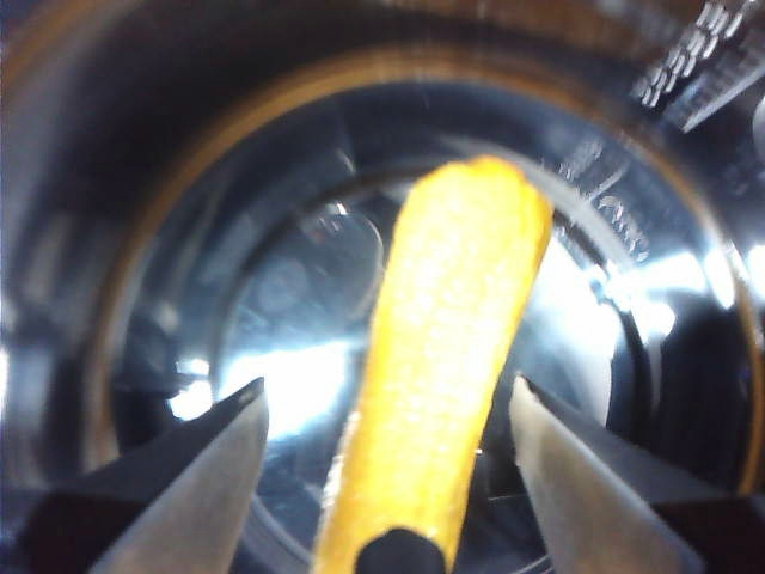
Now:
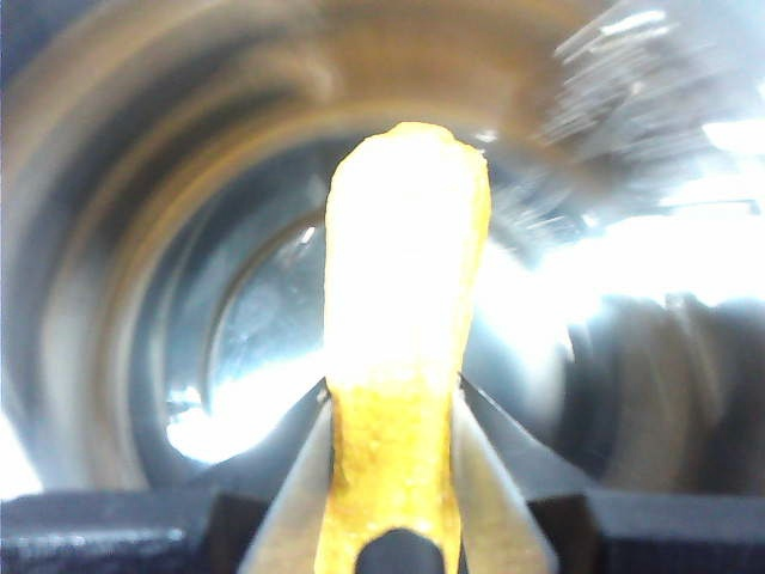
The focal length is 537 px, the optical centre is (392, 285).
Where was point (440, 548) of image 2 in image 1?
moved
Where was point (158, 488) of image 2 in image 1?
on the gripper
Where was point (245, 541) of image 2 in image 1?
on the gripper
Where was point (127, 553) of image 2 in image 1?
on the gripper
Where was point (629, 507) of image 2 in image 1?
on the gripper
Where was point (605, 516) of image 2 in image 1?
on the gripper
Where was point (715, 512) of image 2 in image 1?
on the gripper
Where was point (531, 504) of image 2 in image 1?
on the gripper
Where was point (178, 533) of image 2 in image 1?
on the gripper
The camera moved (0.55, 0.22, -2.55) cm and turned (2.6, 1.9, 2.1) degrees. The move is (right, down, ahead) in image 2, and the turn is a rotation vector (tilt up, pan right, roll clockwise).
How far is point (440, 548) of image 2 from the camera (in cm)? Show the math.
Same point in image 1: it moved, so can't triangulate
Depth by eye: about 10.4 cm
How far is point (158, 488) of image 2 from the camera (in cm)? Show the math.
Same point in image 1: it moves with the camera, so can't triangulate
Depth by eye: about 8.0 cm
